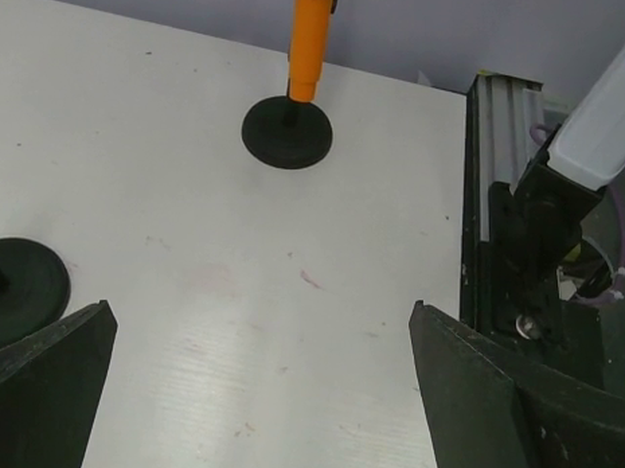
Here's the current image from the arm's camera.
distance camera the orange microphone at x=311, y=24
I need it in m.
0.475
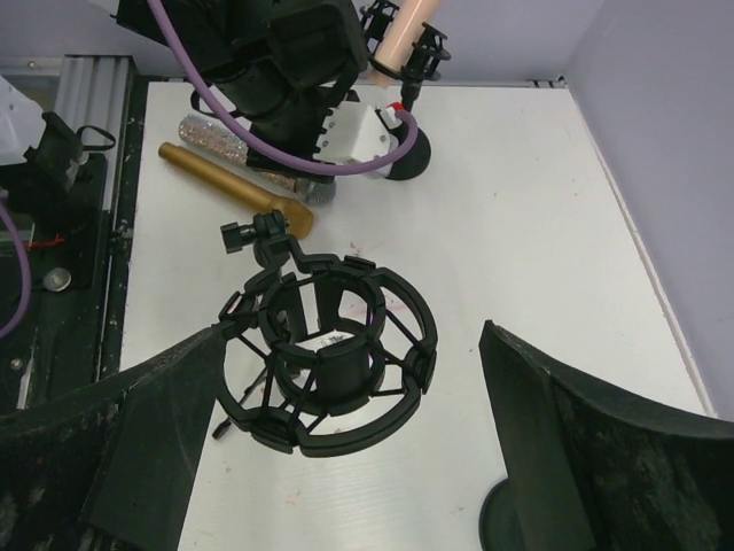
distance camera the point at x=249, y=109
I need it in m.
0.374
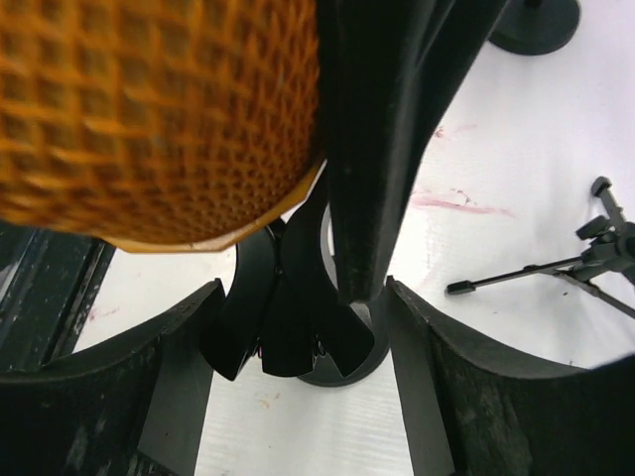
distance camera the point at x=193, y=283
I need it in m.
0.357
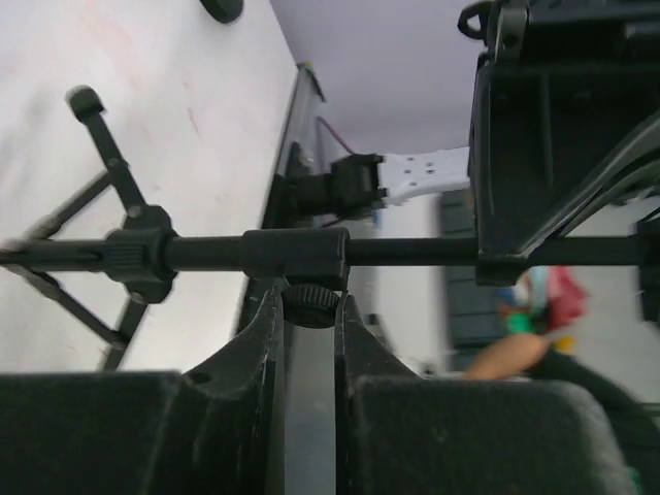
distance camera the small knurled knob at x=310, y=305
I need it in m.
0.132
